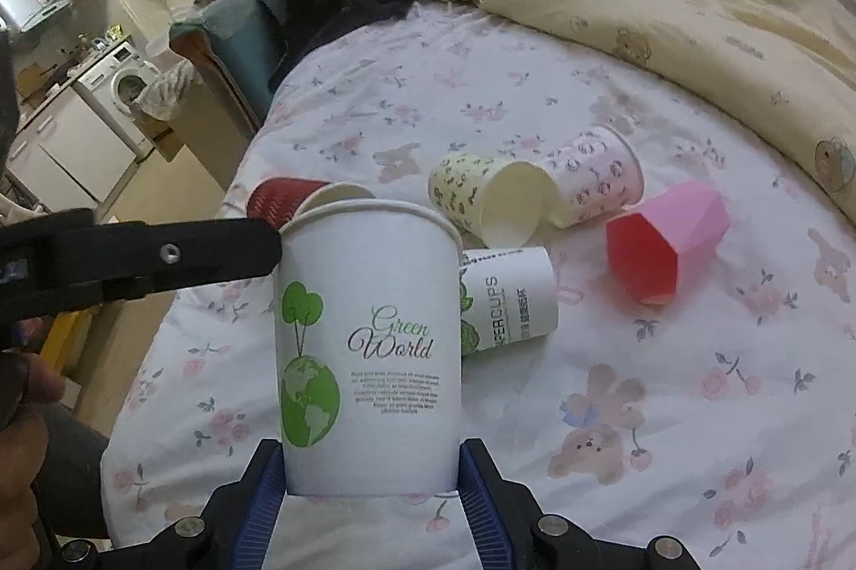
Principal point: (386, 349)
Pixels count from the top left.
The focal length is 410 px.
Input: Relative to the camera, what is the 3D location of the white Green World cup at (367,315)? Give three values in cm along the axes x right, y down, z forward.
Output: (-0.1, -0.7, 10.1)
